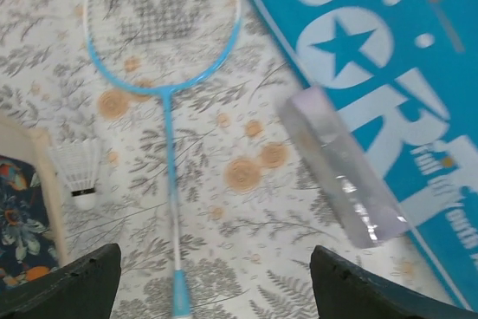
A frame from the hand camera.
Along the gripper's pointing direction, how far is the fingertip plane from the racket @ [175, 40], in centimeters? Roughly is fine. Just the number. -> 34
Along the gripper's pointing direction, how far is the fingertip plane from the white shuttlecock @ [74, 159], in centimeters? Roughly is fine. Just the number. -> 21
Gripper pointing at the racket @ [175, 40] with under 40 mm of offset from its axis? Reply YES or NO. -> NO.
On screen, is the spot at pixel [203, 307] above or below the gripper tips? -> Below.
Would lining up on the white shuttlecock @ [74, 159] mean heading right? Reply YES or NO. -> NO.
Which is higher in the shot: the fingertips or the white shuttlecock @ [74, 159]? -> The white shuttlecock @ [74, 159].
